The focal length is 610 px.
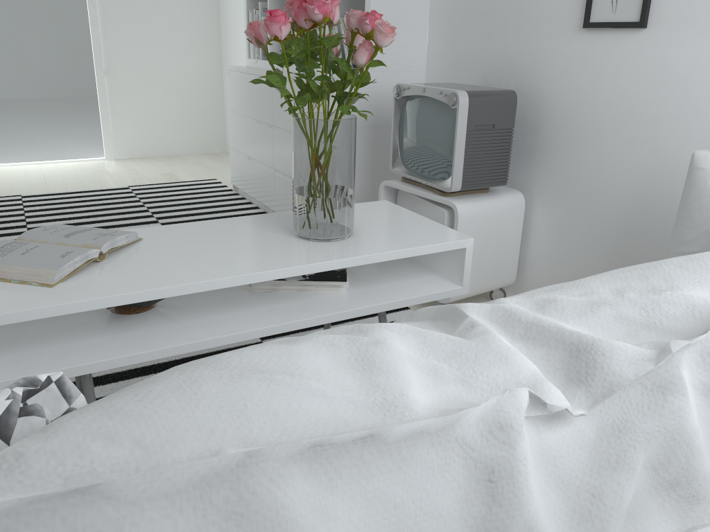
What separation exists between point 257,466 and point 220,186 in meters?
4.29

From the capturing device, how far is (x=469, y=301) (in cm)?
253

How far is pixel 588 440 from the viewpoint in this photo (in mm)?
313

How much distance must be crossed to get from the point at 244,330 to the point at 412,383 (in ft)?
3.79

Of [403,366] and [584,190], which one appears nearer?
[403,366]

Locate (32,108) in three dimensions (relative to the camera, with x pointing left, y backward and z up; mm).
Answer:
(4411, -8422, 2161)

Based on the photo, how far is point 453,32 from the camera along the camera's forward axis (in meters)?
2.63

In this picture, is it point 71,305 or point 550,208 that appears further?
point 550,208

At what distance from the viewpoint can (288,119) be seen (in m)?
3.20

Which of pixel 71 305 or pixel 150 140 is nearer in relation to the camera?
pixel 71 305

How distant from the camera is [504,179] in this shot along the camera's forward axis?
2.26 metres

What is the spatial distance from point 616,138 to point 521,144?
1.43ft

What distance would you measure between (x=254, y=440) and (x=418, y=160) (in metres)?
2.19

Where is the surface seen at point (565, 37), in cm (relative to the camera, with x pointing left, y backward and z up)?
(-72, -211, 79)

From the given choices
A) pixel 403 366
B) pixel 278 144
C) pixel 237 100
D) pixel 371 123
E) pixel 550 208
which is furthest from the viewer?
pixel 237 100

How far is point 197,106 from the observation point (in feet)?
17.7

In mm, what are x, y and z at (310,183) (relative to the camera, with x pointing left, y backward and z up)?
(111, -1522, 203)

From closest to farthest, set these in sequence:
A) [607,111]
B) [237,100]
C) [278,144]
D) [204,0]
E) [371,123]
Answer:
[607,111] → [371,123] → [278,144] → [237,100] → [204,0]

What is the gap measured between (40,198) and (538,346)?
417 centimetres

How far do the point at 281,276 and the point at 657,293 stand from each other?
108cm

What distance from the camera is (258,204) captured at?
3904mm

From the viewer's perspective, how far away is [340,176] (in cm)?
152

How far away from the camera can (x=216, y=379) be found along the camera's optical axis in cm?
23
